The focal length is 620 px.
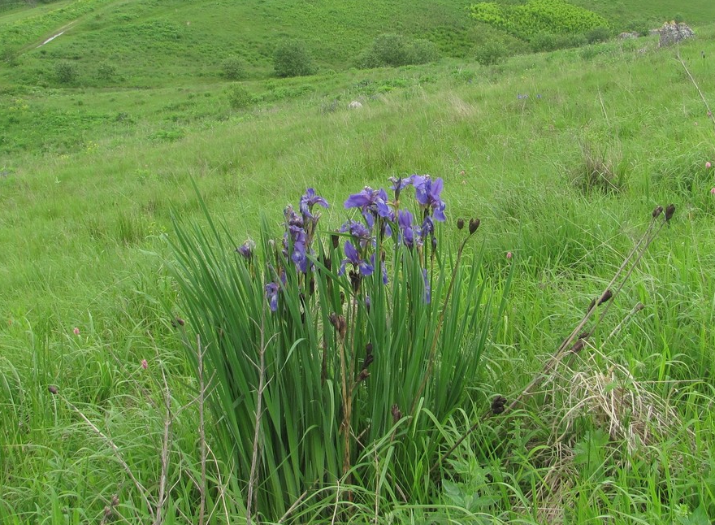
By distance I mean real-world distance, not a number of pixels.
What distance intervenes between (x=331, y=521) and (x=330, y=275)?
2.07ft

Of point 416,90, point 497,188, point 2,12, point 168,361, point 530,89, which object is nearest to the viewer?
point 168,361

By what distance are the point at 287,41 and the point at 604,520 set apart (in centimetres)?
4900

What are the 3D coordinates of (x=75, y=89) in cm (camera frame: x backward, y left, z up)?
(-4231, 1999, 1223)

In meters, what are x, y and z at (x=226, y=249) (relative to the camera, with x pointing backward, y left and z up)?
(-2.43, 0.52, 0.06)

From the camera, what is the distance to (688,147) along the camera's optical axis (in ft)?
15.1

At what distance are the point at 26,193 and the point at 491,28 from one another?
4906 cm

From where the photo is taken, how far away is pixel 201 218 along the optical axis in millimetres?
5433

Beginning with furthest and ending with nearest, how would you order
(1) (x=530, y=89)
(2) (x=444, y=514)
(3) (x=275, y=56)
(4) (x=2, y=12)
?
(4) (x=2, y=12), (3) (x=275, y=56), (1) (x=530, y=89), (2) (x=444, y=514)

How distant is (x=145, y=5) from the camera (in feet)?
186

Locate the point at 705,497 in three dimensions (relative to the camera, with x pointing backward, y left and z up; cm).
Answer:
(-162, -87, -58)

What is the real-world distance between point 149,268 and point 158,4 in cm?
6171

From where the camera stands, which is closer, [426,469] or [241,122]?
[426,469]

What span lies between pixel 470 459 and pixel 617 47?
16796 mm

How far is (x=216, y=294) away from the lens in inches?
73.1

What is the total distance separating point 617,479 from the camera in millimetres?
1747

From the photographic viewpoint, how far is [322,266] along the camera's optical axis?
181 centimetres

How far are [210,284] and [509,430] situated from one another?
1049 mm

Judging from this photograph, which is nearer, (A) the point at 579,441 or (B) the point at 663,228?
(A) the point at 579,441

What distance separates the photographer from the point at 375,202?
5.90 feet

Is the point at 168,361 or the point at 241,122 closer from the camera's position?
the point at 168,361

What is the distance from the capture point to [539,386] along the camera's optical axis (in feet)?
6.95

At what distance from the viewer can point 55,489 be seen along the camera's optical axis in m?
1.94
